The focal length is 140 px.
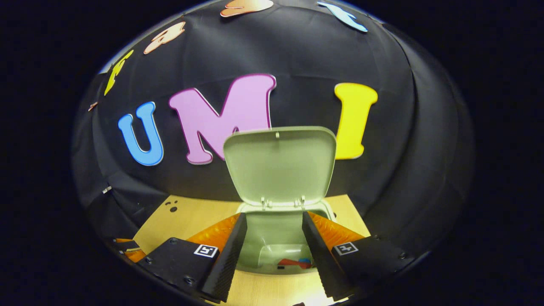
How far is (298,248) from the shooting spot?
0.388 meters

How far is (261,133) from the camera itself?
0.203 metres

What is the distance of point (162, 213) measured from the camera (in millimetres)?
561

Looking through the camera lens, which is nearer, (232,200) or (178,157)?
(178,157)

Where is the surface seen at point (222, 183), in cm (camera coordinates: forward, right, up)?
(54.8, -21.1, -12.6)

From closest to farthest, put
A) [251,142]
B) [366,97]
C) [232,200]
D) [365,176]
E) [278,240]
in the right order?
[251,142]
[366,97]
[278,240]
[365,176]
[232,200]

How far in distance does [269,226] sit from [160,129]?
1.768 ft

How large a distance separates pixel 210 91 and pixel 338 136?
423 millimetres

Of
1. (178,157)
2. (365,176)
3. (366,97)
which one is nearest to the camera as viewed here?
(366,97)

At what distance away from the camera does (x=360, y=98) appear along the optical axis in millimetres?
313

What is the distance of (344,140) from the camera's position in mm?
402

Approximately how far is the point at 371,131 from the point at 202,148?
592 mm

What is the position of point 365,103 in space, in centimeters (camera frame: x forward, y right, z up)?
(31.9, 29.2, 19.2)

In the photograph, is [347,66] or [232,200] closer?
[347,66]

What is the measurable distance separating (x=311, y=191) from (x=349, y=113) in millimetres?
289

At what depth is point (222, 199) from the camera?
65.1 centimetres

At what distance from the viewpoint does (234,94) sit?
1.080 feet

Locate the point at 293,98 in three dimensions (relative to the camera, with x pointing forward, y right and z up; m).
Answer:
(0.337, 0.058, 0.184)

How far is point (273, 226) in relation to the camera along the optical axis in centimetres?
35.8

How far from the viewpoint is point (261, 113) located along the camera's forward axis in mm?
362

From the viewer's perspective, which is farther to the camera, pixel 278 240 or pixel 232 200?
pixel 232 200

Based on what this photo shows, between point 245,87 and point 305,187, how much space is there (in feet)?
1.054

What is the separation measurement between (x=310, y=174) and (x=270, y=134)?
0.360 ft
